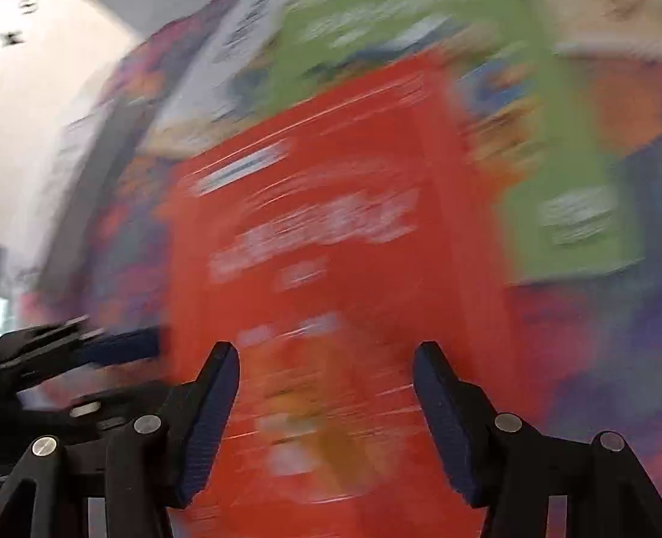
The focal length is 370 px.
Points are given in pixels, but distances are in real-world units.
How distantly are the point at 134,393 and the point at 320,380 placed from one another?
0.117 meters

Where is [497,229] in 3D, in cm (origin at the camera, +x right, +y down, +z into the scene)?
(5.5, -1.3, 11.4)

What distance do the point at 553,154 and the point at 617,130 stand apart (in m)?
0.036

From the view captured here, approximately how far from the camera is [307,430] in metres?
0.131

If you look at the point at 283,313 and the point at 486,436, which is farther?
the point at 283,313

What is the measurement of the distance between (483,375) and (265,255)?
10.0 cm

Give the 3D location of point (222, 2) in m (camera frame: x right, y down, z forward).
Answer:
(-0.124, -0.307, 0.337)

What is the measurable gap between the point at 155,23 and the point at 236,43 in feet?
1.203

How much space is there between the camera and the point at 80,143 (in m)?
0.320

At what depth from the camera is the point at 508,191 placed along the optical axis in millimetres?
122

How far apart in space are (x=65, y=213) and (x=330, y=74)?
10.23 inches

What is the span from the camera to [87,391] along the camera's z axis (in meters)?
0.229

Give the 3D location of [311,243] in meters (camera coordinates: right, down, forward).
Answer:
(-0.008, -0.010, 0.147)

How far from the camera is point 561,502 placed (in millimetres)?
89

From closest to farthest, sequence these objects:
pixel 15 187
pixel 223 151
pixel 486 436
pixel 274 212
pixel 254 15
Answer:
pixel 486 436, pixel 274 212, pixel 223 151, pixel 254 15, pixel 15 187

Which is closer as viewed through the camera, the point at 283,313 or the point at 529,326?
the point at 529,326

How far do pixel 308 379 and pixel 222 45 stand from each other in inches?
11.41

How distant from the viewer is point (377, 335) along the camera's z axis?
0.124 m

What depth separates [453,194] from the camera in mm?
122

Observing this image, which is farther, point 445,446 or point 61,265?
point 61,265

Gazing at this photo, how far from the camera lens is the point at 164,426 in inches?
2.90

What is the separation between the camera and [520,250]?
0.393 feet

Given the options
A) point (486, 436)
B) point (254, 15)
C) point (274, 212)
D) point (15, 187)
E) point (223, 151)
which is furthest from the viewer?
point (15, 187)
